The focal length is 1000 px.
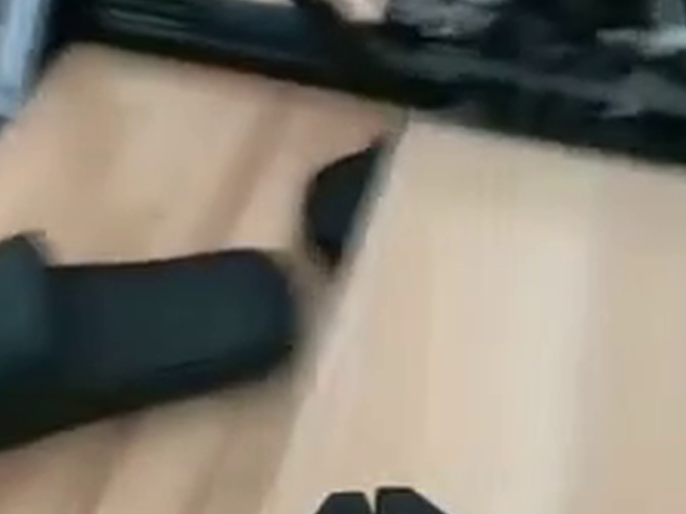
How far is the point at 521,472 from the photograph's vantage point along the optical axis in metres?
0.317

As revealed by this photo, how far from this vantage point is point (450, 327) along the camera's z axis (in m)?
0.363

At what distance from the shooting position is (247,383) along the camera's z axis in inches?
20.53

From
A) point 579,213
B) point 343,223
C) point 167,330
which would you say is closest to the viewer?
point 579,213

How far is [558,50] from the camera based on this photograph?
1.564ft

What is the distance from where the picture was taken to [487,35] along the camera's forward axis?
49.3 centimetres

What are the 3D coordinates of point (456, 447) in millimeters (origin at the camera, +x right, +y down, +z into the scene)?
(37, 63, 323)

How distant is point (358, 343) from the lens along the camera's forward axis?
14.06 inches

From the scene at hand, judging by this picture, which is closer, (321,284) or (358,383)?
(358,383)

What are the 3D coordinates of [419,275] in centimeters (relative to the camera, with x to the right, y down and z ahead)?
(2.9, 0.8, 38.1)

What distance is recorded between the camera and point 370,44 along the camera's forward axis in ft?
2.363

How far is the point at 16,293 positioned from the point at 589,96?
285mm

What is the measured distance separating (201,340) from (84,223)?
144mm

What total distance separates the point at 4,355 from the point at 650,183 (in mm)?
299

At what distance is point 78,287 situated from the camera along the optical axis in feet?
1.738

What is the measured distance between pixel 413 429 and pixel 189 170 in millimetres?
366

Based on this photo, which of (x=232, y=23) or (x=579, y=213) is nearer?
(x=579, y=213)

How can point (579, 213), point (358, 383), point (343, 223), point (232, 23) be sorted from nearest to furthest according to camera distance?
point (358, 383) < point (579, 213) < point (343, 223) < point (232, 23)

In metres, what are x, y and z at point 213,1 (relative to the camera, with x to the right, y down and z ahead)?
(-0.100, -0.193, 0.773)

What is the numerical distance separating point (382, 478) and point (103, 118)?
1.475 ft

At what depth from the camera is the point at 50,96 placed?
70.6cm

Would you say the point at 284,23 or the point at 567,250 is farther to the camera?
the point at 284,23

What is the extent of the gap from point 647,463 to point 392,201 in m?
0.150
